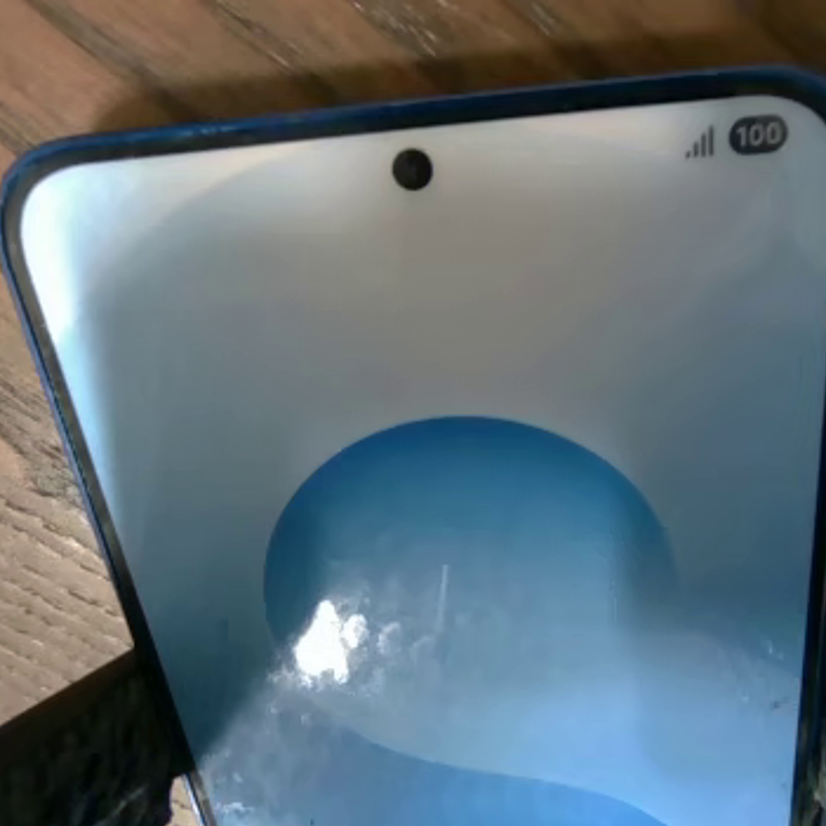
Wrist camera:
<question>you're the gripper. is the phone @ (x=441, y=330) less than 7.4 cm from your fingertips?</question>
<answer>Yes.</answer>
